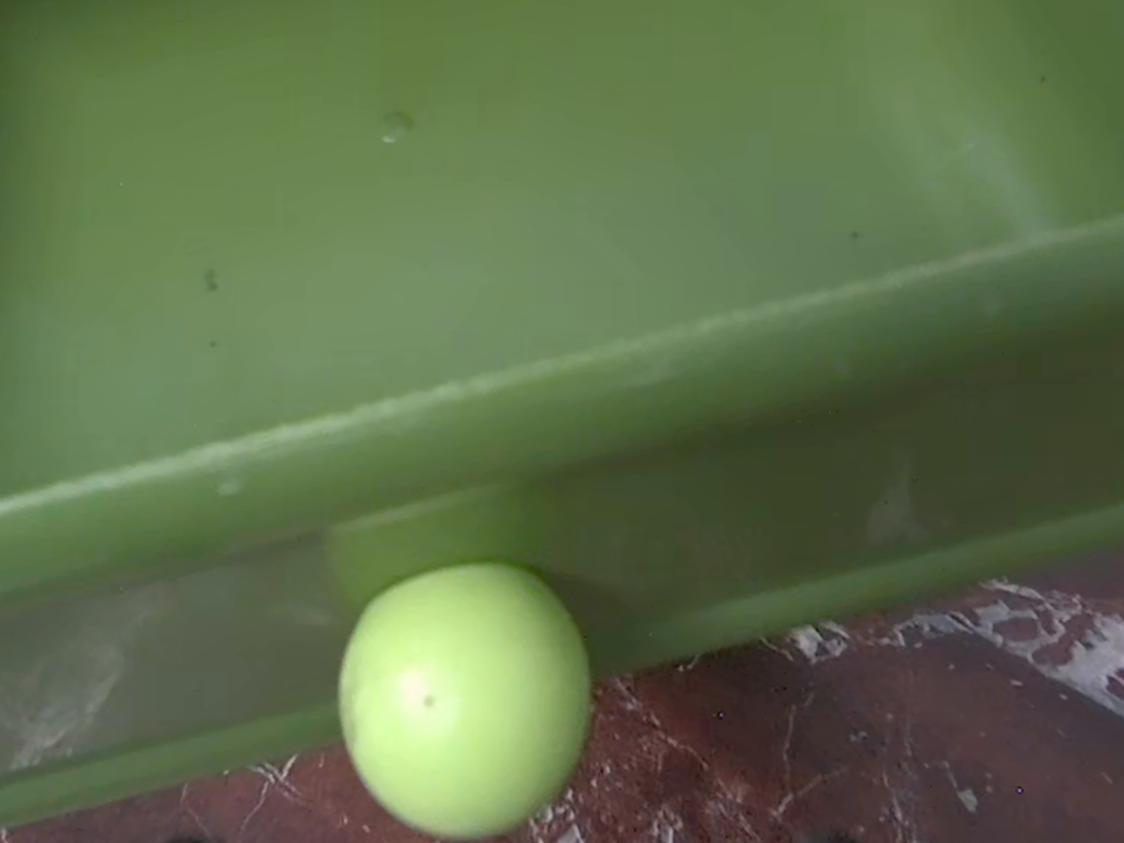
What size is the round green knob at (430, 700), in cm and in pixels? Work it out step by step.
True size ≈ 2.2 cm
Opposite edges: (339, 700), (588, 700)
Apparent size = 588 − 339 = 249 px
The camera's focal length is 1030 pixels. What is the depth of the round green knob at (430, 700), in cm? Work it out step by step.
Depth = focal length × true size / apparent size = 1030 × 2.2 / 249 = 9.1 cm
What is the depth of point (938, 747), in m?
0.25
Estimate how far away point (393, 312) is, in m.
0.15
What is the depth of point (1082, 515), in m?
0.11
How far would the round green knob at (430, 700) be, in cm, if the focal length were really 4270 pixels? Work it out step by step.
Depth = focal length × true size / apparent size = 4270 × 2.2 / 249 = 37.7 cm
